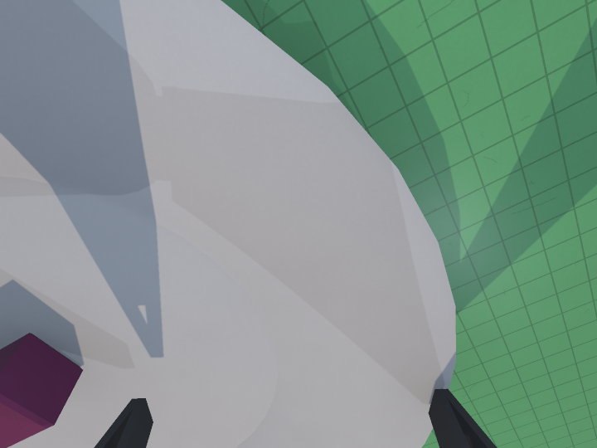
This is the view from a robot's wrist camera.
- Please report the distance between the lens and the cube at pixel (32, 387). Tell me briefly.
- 4.3 inches or so.
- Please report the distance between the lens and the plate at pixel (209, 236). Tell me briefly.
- 3.9 inches or so.
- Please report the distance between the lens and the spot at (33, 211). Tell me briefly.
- 3.8 inches or so.
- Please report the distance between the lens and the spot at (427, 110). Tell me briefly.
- 3.6 inches or so.
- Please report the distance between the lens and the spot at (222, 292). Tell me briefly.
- 4.4 inches or so.
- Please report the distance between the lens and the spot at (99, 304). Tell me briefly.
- 4.4 inches or so.
